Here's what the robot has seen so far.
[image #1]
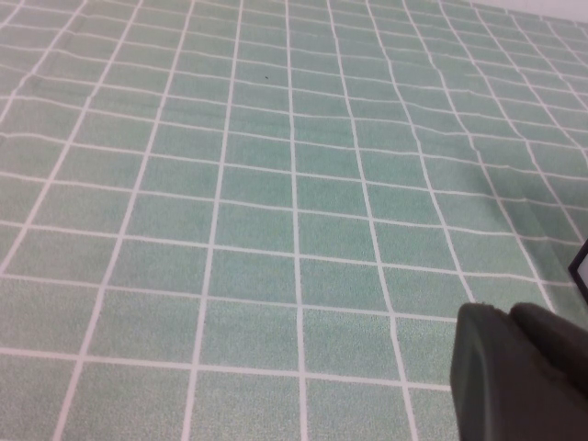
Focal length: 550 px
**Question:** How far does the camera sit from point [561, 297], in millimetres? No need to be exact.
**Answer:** 313 millimetres

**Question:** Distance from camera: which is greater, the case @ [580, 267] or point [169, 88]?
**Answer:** Point [169, 88]

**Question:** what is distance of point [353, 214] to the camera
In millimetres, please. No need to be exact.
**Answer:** 342 millimetres

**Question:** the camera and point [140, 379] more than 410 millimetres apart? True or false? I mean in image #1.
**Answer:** False

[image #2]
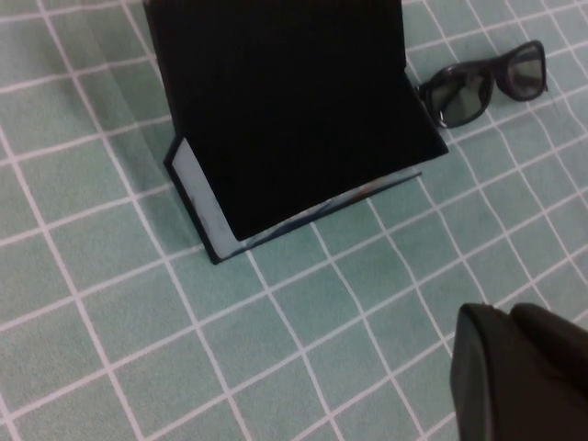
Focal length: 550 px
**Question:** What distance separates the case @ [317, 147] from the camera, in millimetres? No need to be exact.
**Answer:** 316 millimetres

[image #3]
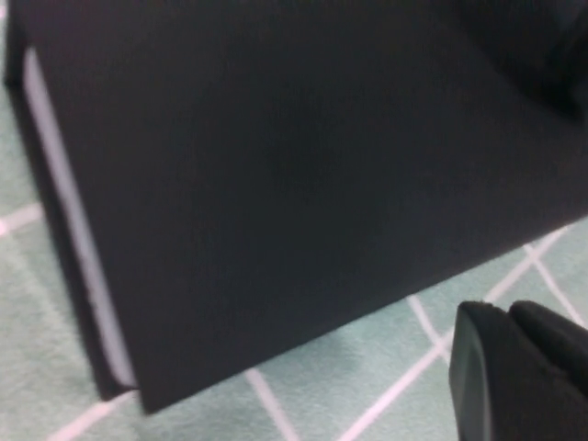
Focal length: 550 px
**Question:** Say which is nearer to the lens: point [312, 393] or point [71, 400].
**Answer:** Point [71, 400]

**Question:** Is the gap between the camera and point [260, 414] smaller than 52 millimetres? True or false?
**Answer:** False

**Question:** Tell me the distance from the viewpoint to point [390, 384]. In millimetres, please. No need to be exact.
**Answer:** 135 millimetres

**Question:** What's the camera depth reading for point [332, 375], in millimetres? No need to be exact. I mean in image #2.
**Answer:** 312 millimetres

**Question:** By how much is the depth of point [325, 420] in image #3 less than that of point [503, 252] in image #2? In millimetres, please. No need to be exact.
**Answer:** 267 millimetres

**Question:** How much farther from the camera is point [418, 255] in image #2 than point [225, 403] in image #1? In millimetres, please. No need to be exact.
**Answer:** 130 millimetres

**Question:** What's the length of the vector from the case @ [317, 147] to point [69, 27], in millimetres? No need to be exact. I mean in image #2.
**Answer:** 156 millimetres

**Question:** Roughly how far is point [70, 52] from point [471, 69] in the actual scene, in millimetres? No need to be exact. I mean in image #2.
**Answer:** 275 millimetres

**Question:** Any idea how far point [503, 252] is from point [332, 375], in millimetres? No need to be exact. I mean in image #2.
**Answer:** 163 millimetres

